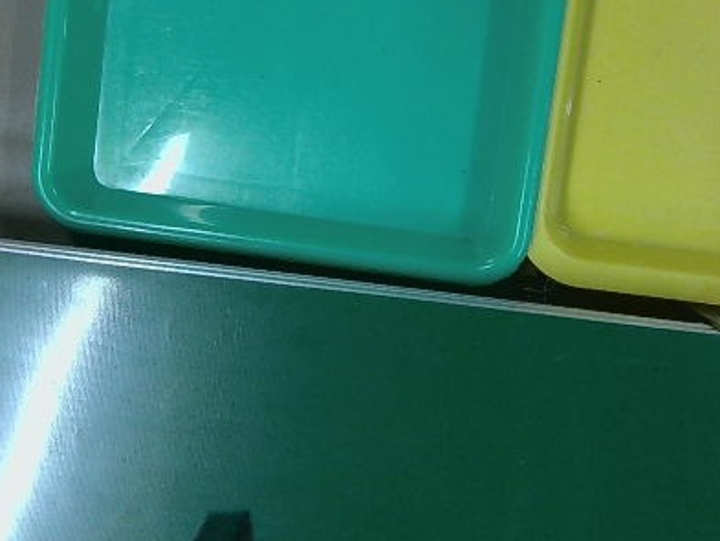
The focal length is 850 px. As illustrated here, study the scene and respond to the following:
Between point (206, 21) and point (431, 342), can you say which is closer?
point (431, 342)

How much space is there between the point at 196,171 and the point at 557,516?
25.2cm

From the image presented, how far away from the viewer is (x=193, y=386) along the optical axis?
0.410 metres

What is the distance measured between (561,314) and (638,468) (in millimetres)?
83

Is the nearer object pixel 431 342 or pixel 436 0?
pixel 431 342

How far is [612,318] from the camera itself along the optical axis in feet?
1.278

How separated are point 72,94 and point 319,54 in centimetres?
12.6

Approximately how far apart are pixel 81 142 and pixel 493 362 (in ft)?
0.785

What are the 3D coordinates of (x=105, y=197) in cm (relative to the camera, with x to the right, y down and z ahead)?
(-13.2, -3.9, 45.7)

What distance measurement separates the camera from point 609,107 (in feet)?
1.430

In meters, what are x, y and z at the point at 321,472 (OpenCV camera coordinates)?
(-0.018, 0.095, 0.412)

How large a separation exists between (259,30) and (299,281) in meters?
0.139

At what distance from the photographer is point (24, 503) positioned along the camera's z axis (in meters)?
0.426

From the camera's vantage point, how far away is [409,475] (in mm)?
409

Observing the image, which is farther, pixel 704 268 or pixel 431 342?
pixel 704 268

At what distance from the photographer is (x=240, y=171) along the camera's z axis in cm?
45.5

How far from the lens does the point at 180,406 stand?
412mm

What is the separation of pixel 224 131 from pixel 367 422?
0.169 meters

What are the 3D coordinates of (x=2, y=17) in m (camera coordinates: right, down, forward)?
(-0.185, -0.132, 0.455)

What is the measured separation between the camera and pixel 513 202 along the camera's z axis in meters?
0.424

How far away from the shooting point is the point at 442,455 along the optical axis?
40.6cm
